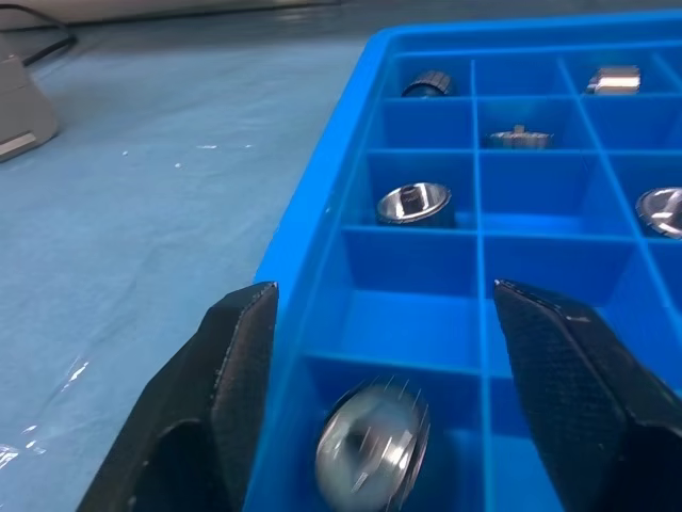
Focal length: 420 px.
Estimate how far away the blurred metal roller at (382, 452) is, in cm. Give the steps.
Real span ≈ 2.6 cm
Edge pixels: (322, 434), (421, 464)
Apparent span = √((421 − 322)² + (464 − 434)²) = 103 px
Distance = focal length × real span ÷ apparent span = 420 × 2.6 ÷ 103 = 10.6 cm
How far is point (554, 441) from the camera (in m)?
0.07
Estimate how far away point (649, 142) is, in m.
0.20
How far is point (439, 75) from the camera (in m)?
0.25
